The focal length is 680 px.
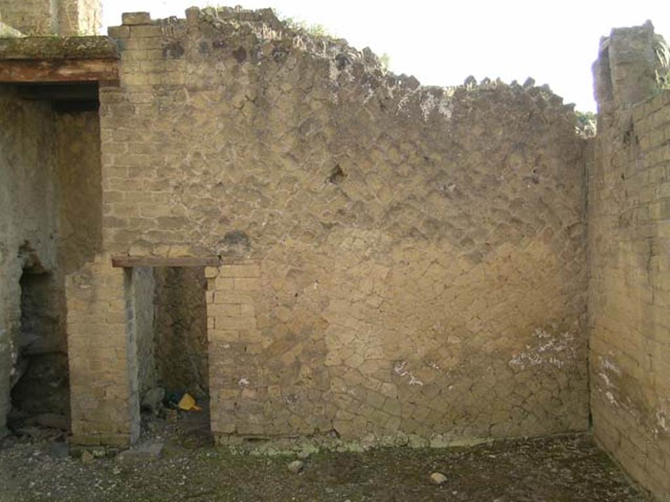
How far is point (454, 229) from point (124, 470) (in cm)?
387

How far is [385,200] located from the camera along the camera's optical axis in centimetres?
650

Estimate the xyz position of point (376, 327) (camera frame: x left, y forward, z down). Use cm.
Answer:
(-40, 656, 75)

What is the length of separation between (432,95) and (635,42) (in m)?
1.79

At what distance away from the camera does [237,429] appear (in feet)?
21.9

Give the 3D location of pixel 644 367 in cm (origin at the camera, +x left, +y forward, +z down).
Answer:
(-243, 530, 92)

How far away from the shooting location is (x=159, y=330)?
28.5 ft

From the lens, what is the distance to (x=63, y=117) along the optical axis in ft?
26.7

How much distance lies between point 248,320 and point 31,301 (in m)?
3.13

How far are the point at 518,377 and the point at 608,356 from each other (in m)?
0.89

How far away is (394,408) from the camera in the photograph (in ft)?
21.6

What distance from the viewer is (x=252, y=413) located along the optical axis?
6.64m

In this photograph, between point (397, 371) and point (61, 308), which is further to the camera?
point (61, 308)

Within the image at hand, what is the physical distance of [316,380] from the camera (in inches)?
260

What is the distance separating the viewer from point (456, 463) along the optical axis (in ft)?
20.4

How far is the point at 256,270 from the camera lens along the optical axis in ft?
21.6

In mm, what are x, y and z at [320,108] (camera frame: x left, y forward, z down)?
(140, 6441, -1357)

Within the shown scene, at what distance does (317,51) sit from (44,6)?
14.4ft

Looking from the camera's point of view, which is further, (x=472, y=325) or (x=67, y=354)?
(x=67, y=354)

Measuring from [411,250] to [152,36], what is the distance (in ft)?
10.6

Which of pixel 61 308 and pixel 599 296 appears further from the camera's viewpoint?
pixel 61 308
